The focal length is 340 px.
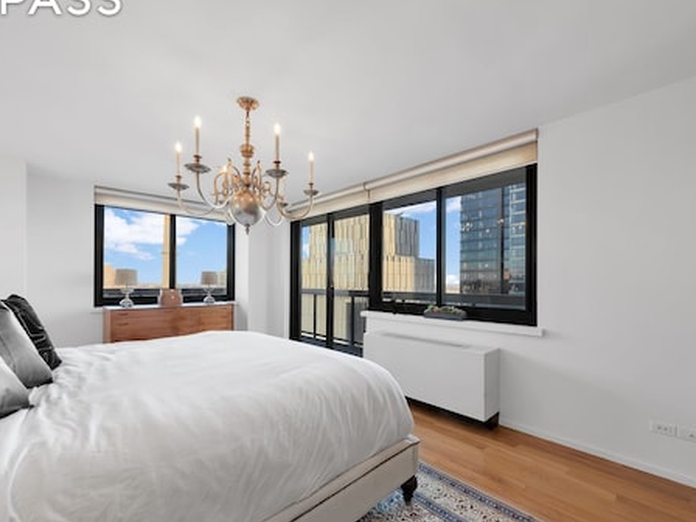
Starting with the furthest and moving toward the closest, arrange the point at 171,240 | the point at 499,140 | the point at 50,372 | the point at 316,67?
1. the point at 171,240
2. the point at 499,140
3. the point at 316,67
4. the point at 50,372

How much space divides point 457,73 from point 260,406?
6.67 feet

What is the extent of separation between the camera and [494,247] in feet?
10.1

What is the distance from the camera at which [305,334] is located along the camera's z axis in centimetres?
506

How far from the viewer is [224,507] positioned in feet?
3.30

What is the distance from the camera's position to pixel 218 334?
259 cm

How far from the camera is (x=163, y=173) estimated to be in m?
3.65

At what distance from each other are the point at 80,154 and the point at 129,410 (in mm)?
3031

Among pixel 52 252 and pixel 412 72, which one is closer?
pixel 412 72

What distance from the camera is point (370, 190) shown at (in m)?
3.99

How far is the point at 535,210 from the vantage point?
2.81 metres

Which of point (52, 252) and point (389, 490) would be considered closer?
point (389, 490)

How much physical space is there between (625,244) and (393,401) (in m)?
1.87

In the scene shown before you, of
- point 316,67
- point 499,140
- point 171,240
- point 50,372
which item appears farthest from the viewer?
point 171,240

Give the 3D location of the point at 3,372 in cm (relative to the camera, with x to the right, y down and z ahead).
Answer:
(-120, 39, 112)

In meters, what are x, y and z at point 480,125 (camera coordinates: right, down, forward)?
(0.99, -1.00, 2.66)

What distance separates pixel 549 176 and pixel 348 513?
2615 mm

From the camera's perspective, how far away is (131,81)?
2.04 metres

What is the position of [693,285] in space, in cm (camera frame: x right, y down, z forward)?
(202, 15, 205)

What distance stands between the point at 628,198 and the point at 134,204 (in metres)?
4.98

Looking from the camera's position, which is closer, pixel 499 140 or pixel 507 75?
pixel 507 75

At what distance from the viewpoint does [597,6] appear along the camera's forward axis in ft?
5.20

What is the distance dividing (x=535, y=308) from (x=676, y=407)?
3.23ft
